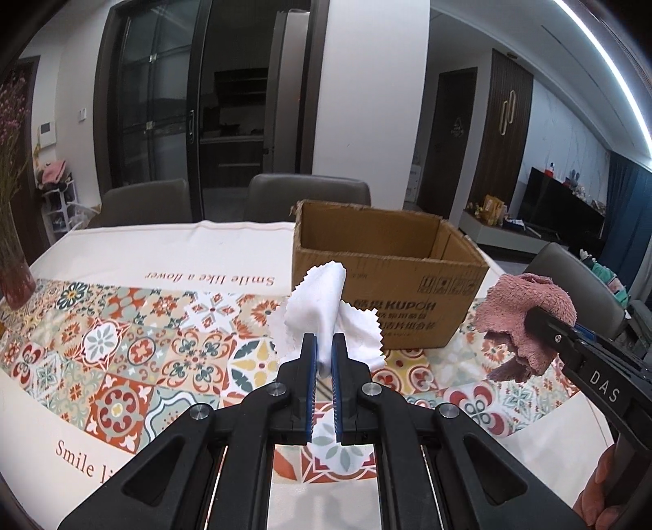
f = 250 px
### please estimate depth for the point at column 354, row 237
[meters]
0.389 meters

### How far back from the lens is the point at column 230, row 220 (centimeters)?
243.6 centimeters

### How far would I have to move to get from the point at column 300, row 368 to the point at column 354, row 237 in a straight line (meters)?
0.320 meters

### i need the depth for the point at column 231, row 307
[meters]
0.381 meters

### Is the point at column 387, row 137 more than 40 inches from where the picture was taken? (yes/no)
Yes

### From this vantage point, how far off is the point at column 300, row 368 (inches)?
3.5 inches

